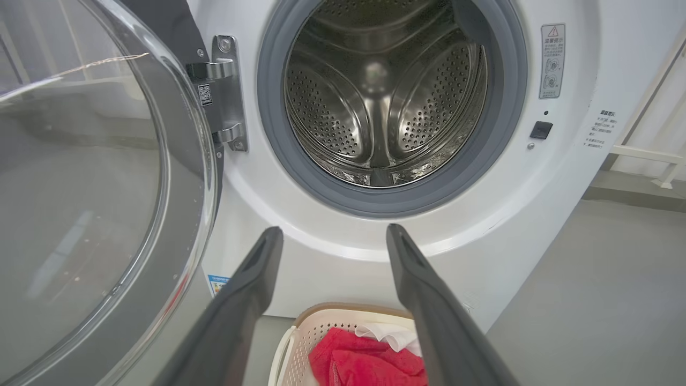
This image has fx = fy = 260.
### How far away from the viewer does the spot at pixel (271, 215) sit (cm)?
Roughly 43.7 cm from the viewpoint.

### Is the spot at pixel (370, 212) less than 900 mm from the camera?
yep

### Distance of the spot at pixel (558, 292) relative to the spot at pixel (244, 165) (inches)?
Estimated: 38.2 in.

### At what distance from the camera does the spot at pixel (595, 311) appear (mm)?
About 749 mm.

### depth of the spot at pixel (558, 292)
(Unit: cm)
That's 78.8 cm.

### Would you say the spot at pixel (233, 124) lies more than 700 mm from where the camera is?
nope

